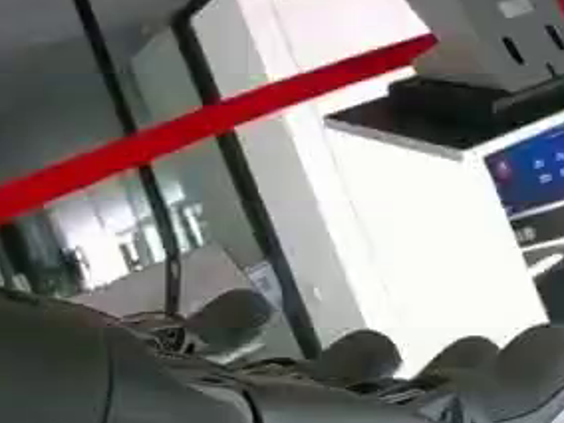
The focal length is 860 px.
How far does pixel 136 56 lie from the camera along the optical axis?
424.8 cm

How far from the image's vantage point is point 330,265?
3.57 m

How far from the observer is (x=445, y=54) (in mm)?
1293

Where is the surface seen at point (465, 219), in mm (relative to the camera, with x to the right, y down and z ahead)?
(847, 35, 3880)

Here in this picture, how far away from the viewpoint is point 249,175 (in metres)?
3.90

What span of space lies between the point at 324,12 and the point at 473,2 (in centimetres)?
256.0

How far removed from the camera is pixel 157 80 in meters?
4.23

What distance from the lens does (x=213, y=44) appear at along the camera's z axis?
3.76 m

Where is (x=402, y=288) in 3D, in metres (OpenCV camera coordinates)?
(0.514, 0.323, 3.616)

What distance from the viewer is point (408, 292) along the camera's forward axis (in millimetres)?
3629

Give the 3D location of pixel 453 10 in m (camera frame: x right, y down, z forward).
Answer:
(0.254, -0.296, 1.228)

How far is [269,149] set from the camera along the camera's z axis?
3672 millimetres

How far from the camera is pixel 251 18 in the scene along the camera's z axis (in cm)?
352.2
